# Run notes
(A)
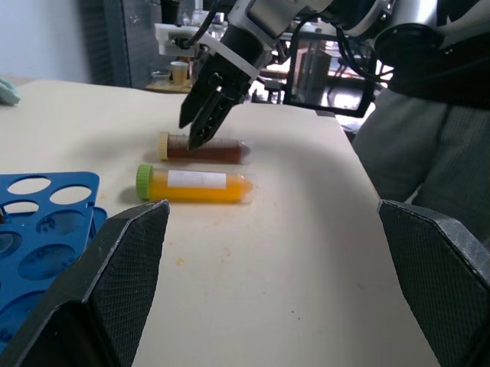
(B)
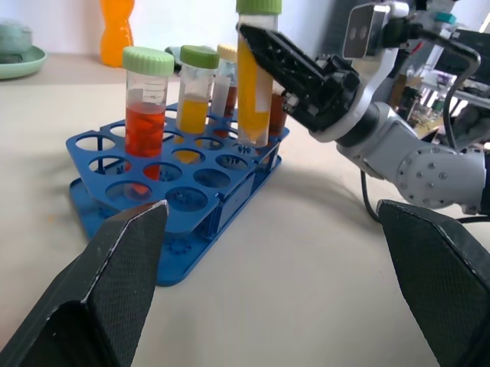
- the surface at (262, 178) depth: 32.6 centimetres
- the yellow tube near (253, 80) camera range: 23.0 centimetres
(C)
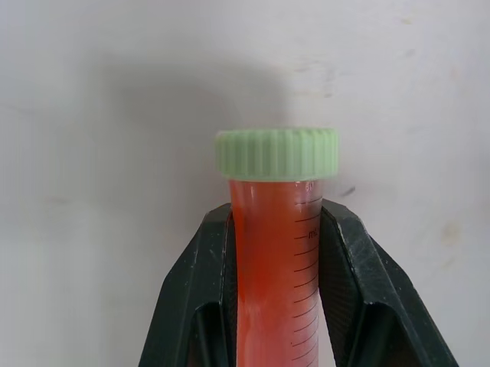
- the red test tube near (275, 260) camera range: 8.0 centimetres
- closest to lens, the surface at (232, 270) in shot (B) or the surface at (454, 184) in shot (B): the surface at (232, 270) in shot (B)
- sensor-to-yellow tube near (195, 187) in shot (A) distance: 28.9 centimetres
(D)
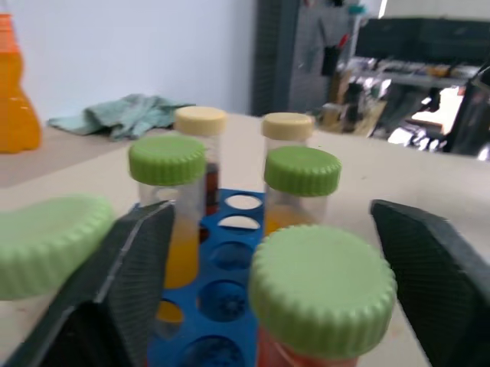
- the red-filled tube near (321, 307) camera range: 5.7 centimetres
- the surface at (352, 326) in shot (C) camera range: 6.2 centimetres
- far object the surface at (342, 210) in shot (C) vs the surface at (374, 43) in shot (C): the surface at (374, 43) in shot (C)
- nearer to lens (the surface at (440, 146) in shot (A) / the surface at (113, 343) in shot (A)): the surface at (113, 343) in shot (A)
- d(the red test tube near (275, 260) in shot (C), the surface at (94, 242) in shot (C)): 7.3 centimetres
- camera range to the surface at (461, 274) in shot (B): 6.3 centimetres
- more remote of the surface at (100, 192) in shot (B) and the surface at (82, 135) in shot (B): the surface at (82, 135) in shot (B)
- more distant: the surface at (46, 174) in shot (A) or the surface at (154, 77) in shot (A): the surface at (154, 77) in shot (A)
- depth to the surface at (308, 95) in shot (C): 10.7 centimetres
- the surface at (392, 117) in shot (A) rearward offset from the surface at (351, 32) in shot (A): 30.6 centimetres
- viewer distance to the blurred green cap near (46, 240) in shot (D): 6.3 centimetres
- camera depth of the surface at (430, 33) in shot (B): 20.1 centimetres
